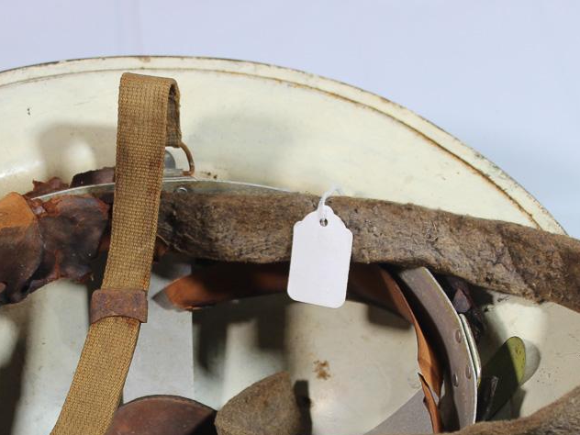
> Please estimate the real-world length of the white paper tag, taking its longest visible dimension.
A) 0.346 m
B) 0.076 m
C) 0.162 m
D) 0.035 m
D)
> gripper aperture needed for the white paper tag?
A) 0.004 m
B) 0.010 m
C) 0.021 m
C)
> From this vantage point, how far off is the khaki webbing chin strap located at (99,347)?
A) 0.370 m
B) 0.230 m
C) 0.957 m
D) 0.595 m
D)
